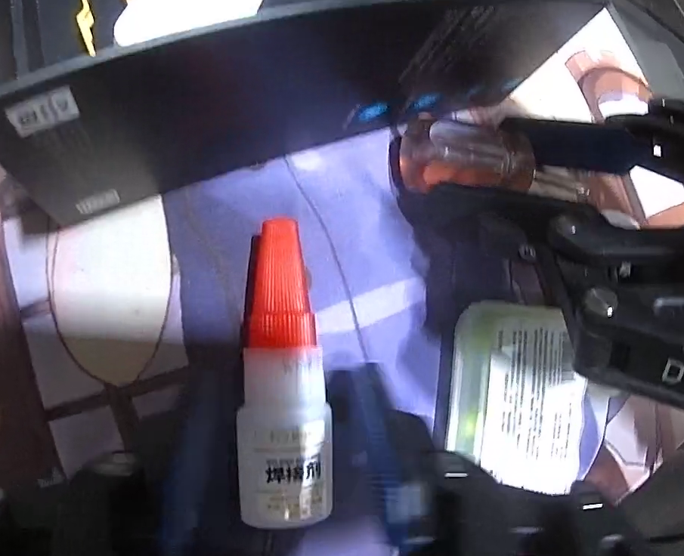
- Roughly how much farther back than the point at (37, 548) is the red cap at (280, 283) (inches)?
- 2.6 inches
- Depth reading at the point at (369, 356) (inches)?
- 5.6 inches
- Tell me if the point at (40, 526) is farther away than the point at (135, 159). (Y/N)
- N
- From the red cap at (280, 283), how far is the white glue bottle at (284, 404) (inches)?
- 1.3 inches
